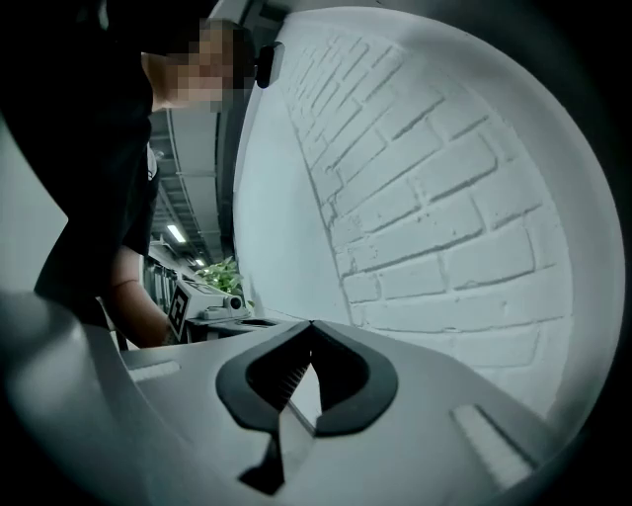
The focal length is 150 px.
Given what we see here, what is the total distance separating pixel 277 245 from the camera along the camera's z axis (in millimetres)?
683

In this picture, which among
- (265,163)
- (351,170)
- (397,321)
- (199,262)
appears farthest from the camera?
(199,262)

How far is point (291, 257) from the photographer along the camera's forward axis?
22.36 inches

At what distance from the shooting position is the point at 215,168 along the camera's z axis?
1834 mm

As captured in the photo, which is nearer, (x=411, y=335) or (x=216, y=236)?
(x=411, y=335)

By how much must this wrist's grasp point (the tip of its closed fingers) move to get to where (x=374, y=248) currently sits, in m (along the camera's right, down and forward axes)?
(0.116, -0.056, 0.160)

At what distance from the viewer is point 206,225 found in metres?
2.92

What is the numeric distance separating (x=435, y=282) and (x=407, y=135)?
228 mm

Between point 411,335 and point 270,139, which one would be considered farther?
point 270,139

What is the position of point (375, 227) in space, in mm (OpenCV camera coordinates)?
(108, -41, 260)

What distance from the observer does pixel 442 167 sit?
15.0 centimetres

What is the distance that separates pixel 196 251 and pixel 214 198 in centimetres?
300.5

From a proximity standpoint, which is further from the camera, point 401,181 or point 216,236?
point 216,236

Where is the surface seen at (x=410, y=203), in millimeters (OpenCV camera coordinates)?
(143, -72, 200)

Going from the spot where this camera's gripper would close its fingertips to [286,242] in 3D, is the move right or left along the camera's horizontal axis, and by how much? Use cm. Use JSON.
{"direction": "left", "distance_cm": 11.2}

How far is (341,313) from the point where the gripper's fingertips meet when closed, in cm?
28.9

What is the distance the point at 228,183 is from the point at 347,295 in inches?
110.55

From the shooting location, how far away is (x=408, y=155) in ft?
0.61

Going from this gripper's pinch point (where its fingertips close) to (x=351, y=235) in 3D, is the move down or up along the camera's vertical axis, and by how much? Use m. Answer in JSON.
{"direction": "up", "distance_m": 0.084}

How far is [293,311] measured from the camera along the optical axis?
2.036 feet

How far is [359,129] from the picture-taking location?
0.25 metres

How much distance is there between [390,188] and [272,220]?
23.80 inches

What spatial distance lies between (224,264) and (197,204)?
71.51 inches

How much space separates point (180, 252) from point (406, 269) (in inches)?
230.33

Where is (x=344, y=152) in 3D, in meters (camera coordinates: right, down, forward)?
(0.061, -0.216, 0.293)

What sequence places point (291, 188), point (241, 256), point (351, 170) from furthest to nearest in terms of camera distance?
point (241, 256), point (291, 188), point (351, 170)

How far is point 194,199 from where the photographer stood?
6.859 feet
